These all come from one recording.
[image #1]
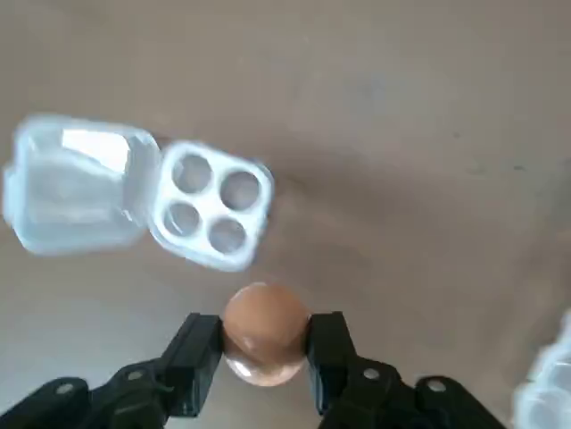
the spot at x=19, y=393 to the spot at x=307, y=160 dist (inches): 19.0
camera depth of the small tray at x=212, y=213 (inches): 12.6
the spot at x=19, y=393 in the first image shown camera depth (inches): 17.7
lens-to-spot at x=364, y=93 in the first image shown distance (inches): 12.0
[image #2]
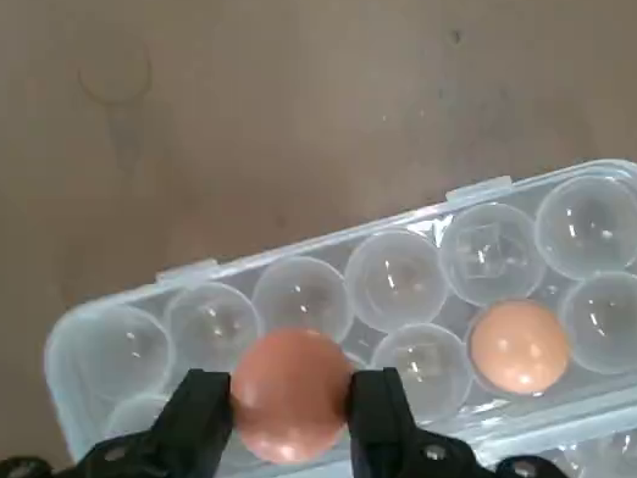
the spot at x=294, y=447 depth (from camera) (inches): 4.8
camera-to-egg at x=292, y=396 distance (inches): 4.8
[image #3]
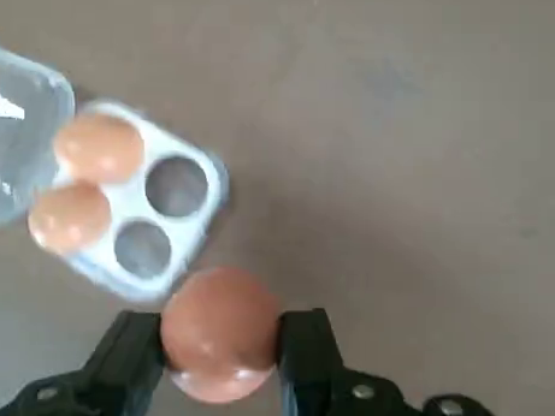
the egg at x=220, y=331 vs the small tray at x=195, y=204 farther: small tray
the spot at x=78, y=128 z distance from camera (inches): 10.1
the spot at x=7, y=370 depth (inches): 13.6
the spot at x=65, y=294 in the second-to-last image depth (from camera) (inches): 10.6
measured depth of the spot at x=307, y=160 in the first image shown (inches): 12.8
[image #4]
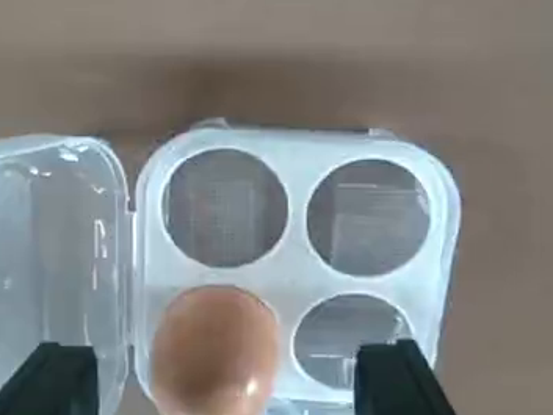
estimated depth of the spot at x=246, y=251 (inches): 8.1
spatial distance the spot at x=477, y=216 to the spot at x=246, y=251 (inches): 3.6
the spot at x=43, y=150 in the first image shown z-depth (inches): 9.8
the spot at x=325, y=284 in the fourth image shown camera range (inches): 8.1
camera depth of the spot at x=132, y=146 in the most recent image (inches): 8.6
